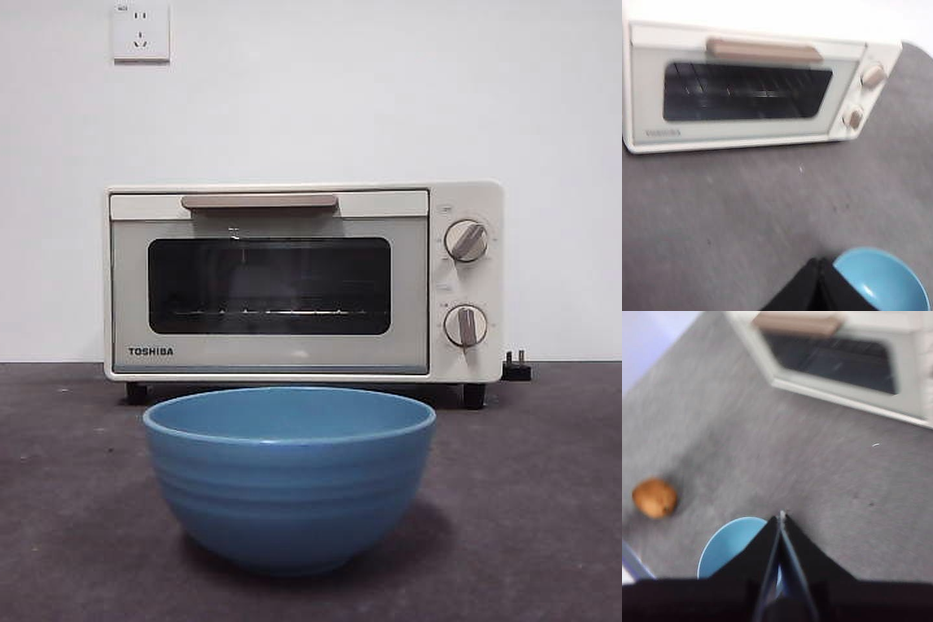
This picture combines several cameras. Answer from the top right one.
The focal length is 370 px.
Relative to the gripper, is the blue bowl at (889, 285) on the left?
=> No
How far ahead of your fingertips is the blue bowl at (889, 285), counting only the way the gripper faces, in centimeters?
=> Approximately 28.9 centimeters
